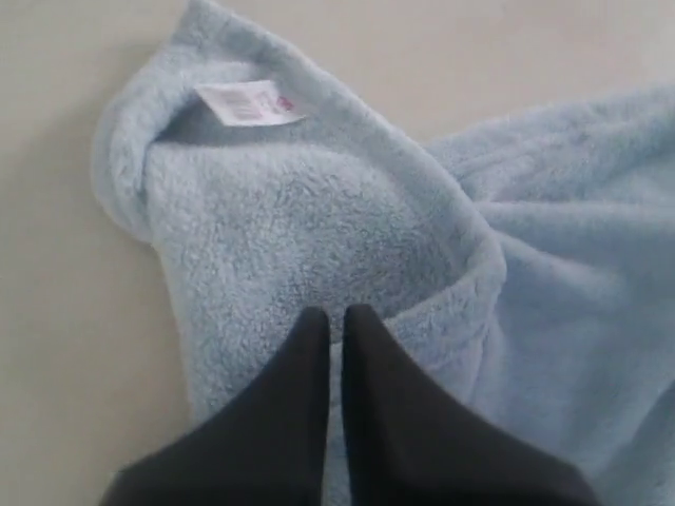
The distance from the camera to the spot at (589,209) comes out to 22.3 centimeters.
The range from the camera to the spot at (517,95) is 28.7 centimeters.
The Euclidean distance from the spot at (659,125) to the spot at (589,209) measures 6.4 centimeters.
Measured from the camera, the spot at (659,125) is 24.6 centimeters away.
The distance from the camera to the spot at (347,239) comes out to 20.3 centimeters.
